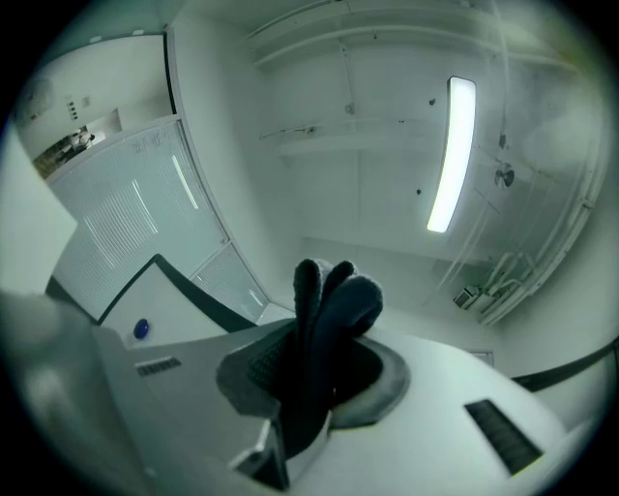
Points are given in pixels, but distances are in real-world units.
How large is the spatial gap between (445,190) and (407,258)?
1.75 m

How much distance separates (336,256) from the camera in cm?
257.9

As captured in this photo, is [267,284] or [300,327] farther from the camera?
[267,284]

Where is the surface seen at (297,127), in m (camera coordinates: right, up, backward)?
(-0.213, 1.500, -1.502)

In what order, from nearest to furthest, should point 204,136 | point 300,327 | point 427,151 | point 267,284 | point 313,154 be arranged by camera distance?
1. point 300,327
2. point 204,136
3. point 427,151
4. point 313,154
5. point 267,284

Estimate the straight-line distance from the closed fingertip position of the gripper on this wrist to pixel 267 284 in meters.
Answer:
2.19

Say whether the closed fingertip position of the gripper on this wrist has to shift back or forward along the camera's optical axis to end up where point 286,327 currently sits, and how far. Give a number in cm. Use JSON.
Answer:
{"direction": "back", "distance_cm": 2.2}

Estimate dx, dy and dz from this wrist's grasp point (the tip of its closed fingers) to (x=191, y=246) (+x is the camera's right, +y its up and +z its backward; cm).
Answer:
(-108.4, 7.1, -97.2)

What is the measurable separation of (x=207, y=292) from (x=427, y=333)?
268.0cm

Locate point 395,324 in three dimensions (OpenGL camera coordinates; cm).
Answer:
(106.6, -100.1, -167.2)

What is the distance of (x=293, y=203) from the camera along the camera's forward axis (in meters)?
2.38

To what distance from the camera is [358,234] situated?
233.7 centimetres

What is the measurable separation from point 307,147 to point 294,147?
0.596 ft

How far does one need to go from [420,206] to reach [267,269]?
2294mm

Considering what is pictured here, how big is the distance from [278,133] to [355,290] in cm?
188.5

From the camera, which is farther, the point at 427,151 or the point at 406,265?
the point at 406,265

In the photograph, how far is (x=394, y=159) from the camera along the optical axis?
1.43 meters

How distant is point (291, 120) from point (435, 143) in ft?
5.65

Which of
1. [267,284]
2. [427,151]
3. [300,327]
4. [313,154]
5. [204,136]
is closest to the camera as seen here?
[300,327]

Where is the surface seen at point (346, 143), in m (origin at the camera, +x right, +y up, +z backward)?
(0.377, 1.231, -1.486)

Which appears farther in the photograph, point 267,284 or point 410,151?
point 267,284

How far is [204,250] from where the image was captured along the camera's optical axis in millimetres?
1194

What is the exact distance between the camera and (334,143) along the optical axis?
1.53m

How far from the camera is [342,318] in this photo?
78 mm

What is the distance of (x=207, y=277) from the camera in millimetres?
1250

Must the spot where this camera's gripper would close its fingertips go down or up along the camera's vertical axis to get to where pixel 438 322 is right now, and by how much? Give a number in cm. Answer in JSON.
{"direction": "down", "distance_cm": 96.9}

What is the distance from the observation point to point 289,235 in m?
2.45
